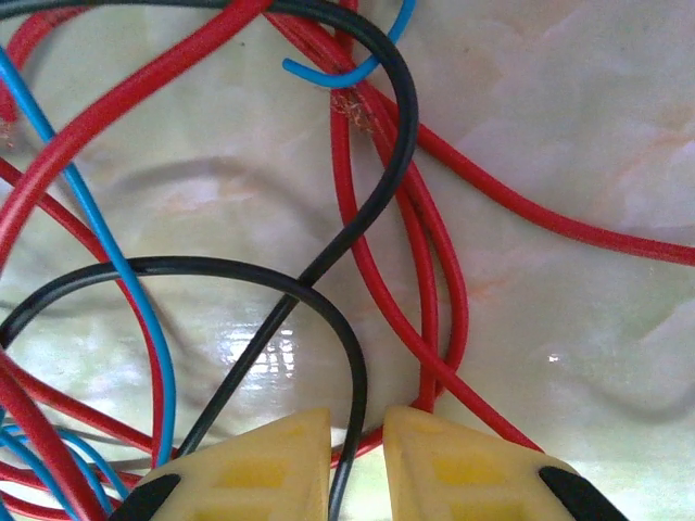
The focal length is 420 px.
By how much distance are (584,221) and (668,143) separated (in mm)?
18

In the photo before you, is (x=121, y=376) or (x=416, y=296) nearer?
(x=416, y=296)

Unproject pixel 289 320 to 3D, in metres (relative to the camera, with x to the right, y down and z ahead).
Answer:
(-0.013, 0.013, 0.093)

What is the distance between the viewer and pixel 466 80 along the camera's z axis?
7.3 centimetres

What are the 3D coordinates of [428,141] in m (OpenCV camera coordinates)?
(0.014, -0.021, 0.075)

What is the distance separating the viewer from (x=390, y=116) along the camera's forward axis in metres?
0.08

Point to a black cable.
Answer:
(359, 358)

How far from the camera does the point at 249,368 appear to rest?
0.315 ft

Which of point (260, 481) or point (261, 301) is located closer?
point (260, 481)

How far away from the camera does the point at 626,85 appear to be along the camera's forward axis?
0.07 m

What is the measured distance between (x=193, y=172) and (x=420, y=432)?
6.8 cm

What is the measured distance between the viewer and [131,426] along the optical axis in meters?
0.11

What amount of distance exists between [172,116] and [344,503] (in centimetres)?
9.9

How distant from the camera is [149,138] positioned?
8.6 centimetres

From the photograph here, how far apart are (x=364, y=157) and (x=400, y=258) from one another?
0.02 metres

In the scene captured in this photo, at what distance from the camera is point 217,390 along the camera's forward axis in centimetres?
9.9

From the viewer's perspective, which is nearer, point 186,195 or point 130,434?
point 186,195

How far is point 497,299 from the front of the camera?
0.08m
